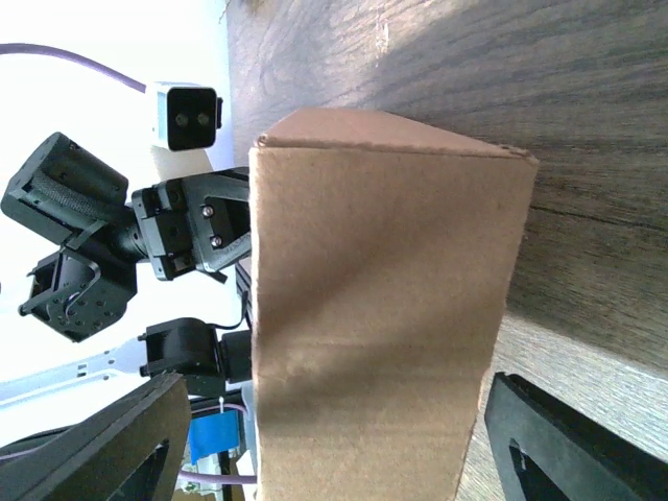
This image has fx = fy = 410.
lateral delta fingertips to the box near (388,216)
8 mm to the right
For this image, determine the depth of the box near (388,216).
(A) 17 mm
(B) 34 mm
(C) 8 mm
(D) 70 mm
(D) 70 mm
How much up or down, in gripper terms, separates the jaws' aim from the box near (388,216)?
(A) 47 mm up
(B) 47 mm down
(A) 47 mm up
